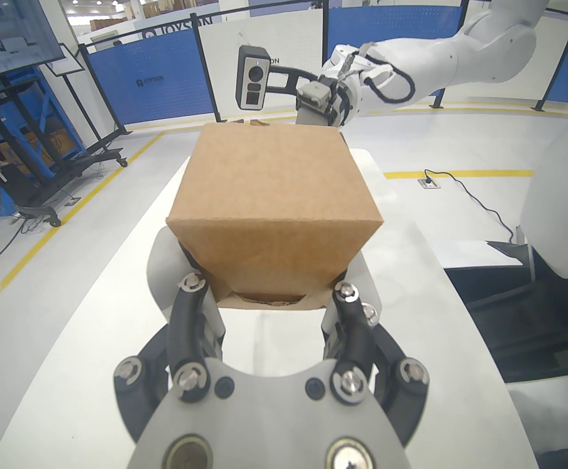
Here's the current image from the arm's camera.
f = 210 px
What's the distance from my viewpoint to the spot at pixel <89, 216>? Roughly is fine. 165 cm
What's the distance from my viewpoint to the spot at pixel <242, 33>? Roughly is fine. 223 cm
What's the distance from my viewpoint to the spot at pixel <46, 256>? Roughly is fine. 137 cm
